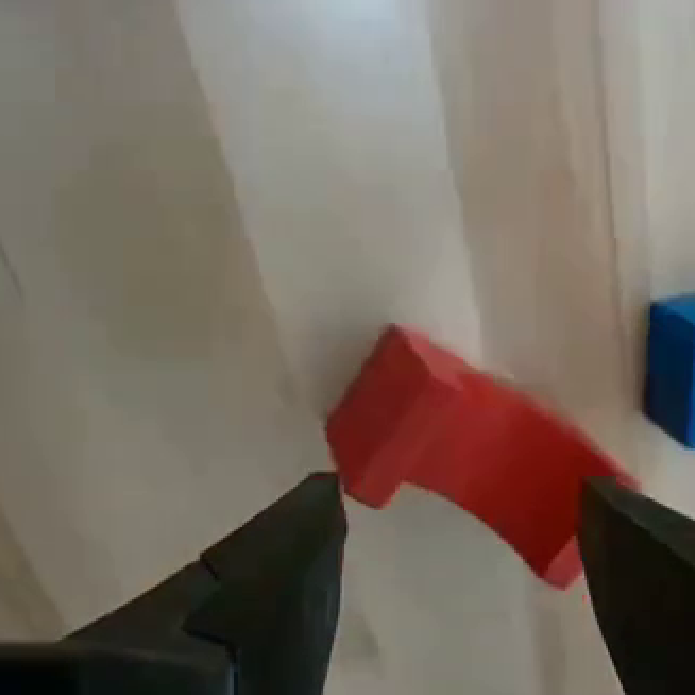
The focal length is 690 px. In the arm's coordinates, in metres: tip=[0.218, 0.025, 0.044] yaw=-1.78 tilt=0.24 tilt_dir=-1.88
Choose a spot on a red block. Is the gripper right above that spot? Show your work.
Red block: pixel (464, 460)
Where the gripper would land: (426, 430)
Error right in the image ≈ 0.008 m
Error up in the image ≈ -0.010 m
Image right, in the arm's axes = (cos(yaw), sin(yaw)) = (cos(-1.78), sin(-1.78)) = (-0.208, -0.978)
Image up, in the arm's axes = (-sin(yaw), cos(yaw)) = (0.978, -0.208)
Move = error right · image right + error up · image up = 0.008 · (-0.208, -0.978) + (-0.010) · (0.978, -0.208) = (-0.011, -0.006) m
New position = tip + move = (0.218, 0.025) + (-0.011, -0.006) = (0.207, 0.019) m
Distance to move = √((-0.011)² + (-0.006)²) = 0.013 m
Lined up (within 0.02 m)? 0.013 < 0.02, so yes
